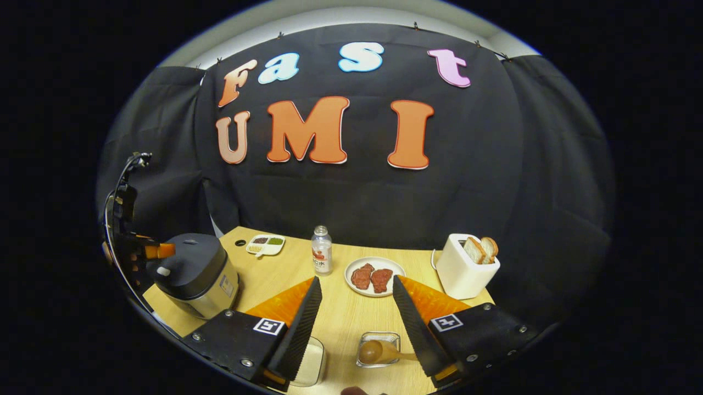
Question: How far is the worktop at [340, 315] from where the picture was taken (m)? Number only.
Answer: 0.373

Question: How far is the point at [226, 283] from where the picture was taken (m)? Number only.
Answer: 0.306

Question: How far is the point at [235, 110] from where the picture was taken (m)? Number only.
Answer: 0.637

Question: How far is the point at [442, 164] from where the picture was taken (m)? Number only.
Answer: 0.635

Question: How far is the point at [426, 315] from where the picture was taken (m)? Number only.
Answer: 0.076

